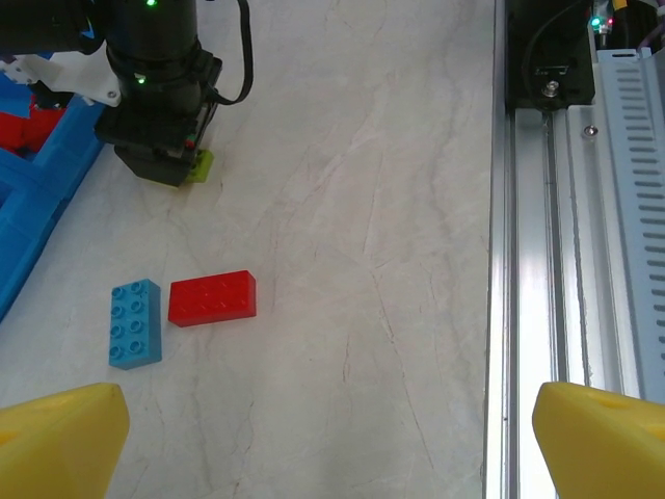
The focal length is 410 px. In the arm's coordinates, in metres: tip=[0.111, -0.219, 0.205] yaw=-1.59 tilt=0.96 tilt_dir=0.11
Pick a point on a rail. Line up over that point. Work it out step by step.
Rail: at (581, 260)
Spot straight below the gripper: (382, 447)
Error right in the picture: about 0.150 m
Error up in the picture: about 0.118 m
Picture right, in the arm's axes = (cos(yaw), sin(yaw)) = (cos(-1.59), sin(-1.59)) = (-0.019, -1.000)
Picture up, in the arm's axes = (-sin(yaw), cos(yaw)) = (1.000, -0.019)
Move = error right * picture right + error up * picture up = 0.150 * (-0.019, -1.000) + 0.118 * (1.000, -0.019) = (0.115, -0.152) m
New position = tip + move = (0.111, -0.219) + (0.115, -0.152) = (0.226, -0.371) m
Length of the move = sqrt(0.115^2 + (-0.152)^2) = 0.191 m
Already lined up (within 0.02 m)? 0.191 >= 0.02, so no
